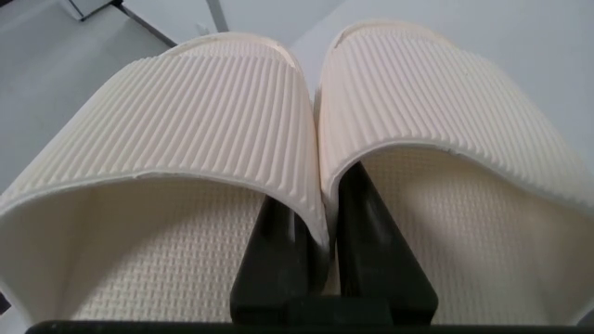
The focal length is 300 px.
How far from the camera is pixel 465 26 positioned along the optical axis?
0.355 m

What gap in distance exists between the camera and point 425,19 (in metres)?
0.378

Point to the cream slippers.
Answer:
(213, 121)

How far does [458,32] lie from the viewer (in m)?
0.358
